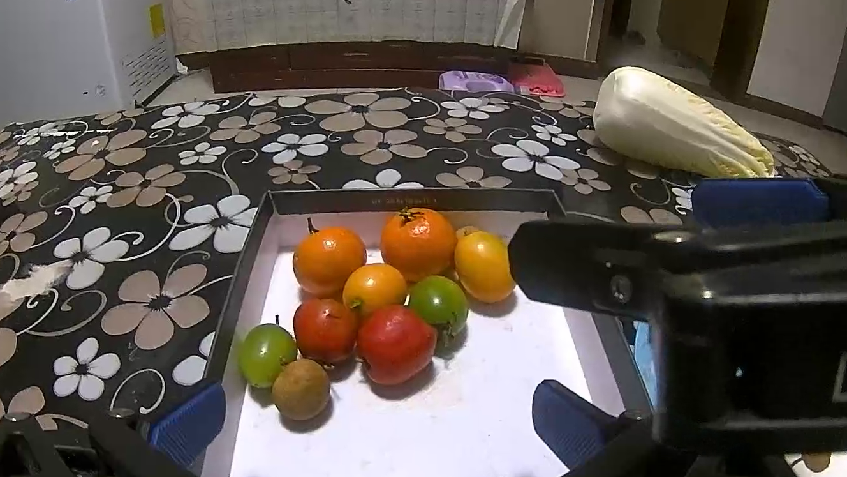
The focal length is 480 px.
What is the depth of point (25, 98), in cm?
145.6
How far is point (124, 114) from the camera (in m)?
0.488
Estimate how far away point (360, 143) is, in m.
0.412
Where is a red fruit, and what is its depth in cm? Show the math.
Position in the image: (397, 343)
Opposite edges: (370, 314), (417, 373)
Size in pixels = sqrt((417 - 370)**2 + (373 - 314)**2) = 75 px
Real size ~ 3.4 cm
Depth = focal length * real size / size in pixels = 480 * 3.4 / 75 = 21.8 cm
